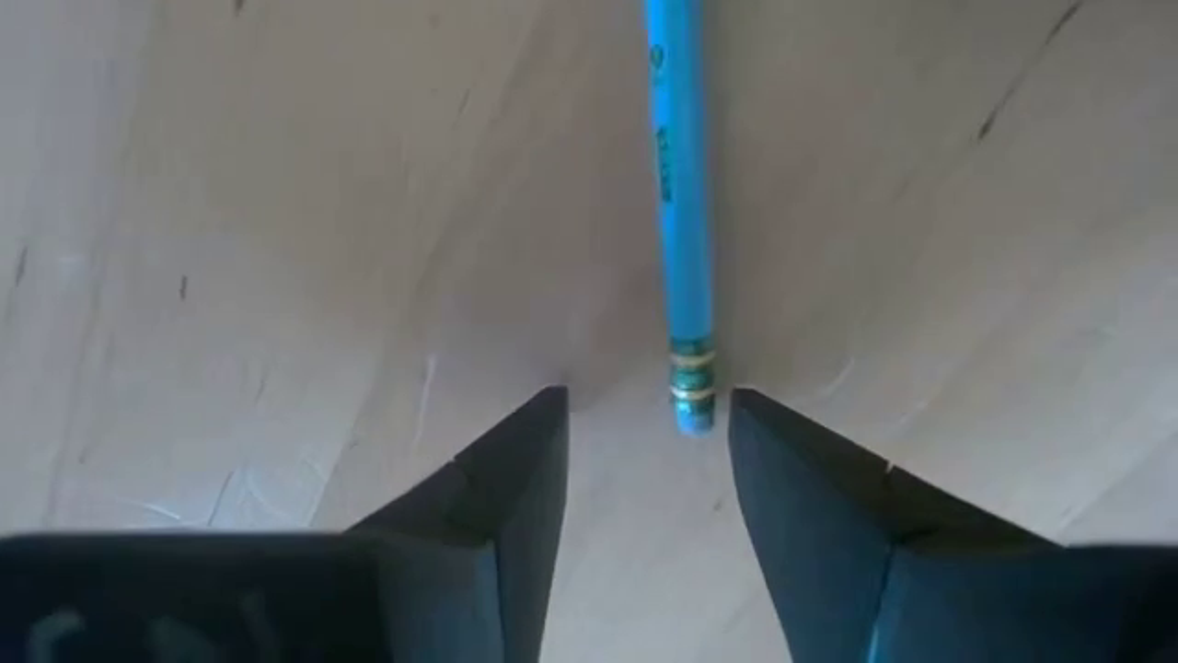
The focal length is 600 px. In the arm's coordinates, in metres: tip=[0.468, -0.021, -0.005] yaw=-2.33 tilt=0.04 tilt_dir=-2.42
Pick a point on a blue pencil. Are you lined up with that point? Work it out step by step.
Blue pencil: at (696, 389)
Going straight down, the gripper lands at: (643, 427)
Offset right in the picture ≈ 0.008 m
Offset up in the picture ≈ 0.010 m
Picture right, in the arm's axes = (cos(yaw), sin(yaw)) = (cos(-2.33), sin(-2.33)) = (-0.688, -0.725)
Picture up, in the arm's axes = (-sin(yaw), cos(yaw)) = (0.725, -0.688)
Move = offset right * picture right + offset up * picture up = 0.008 * (-0.688, -0.725) + 0.010 * (0.725, -0.688) = (0.002, -0.013) m
New position = tip + move = (0.468, -0.021) + (0.002, -0.013) = (0.470, -0.034) m
Distance to move = sqrt(0.002^2 + (-0.013)^2) = 0.013 m
Lined up (within 0.02 m)? 0.013 < 0.02, so yes
